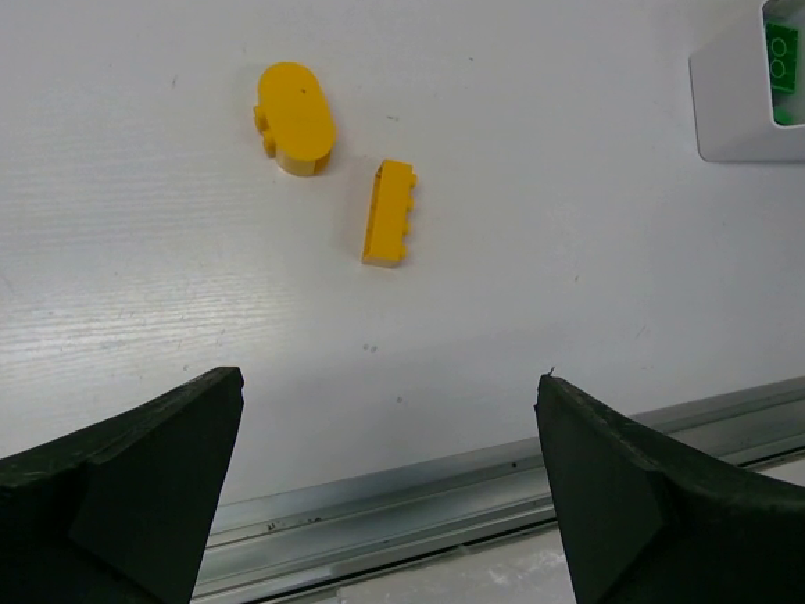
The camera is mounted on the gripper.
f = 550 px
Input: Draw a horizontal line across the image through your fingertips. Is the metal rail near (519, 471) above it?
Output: No.
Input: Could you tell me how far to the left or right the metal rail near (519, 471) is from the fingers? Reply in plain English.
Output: The side-to-side move that centers the gripper on the metal rail near (519, 471) is 3.4 inches to the right.
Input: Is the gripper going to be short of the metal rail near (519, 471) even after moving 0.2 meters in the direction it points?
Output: No.
